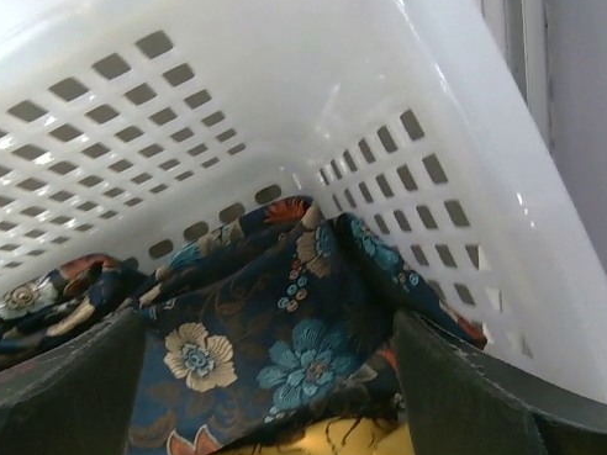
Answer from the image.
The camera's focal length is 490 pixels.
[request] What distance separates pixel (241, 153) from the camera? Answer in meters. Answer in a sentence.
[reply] It's about 0.164 m away.
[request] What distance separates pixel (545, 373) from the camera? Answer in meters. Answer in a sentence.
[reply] It's about 0.105 m away.
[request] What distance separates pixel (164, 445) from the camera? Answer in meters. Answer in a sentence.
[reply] It's about 0.149 m away.
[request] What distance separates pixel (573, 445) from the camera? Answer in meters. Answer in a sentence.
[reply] It's about 0.062 m away.
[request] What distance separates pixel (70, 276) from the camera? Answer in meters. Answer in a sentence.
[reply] It's about 0.155 m away.
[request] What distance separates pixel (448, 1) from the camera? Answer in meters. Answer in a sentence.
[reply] It's about 0.091 m away.
